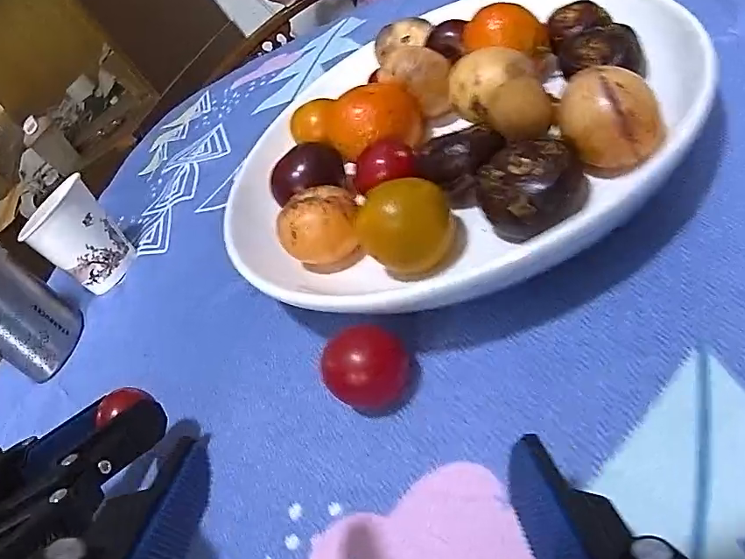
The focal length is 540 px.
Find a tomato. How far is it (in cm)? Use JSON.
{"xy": [365, 366], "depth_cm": 18.0}
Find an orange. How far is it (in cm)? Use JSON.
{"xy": [369, 113], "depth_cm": 25.4}
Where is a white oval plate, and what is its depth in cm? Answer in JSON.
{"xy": [681, 58], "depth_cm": 18.9}
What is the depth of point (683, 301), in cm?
15.7
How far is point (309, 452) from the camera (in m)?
0.203
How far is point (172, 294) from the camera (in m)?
0.339
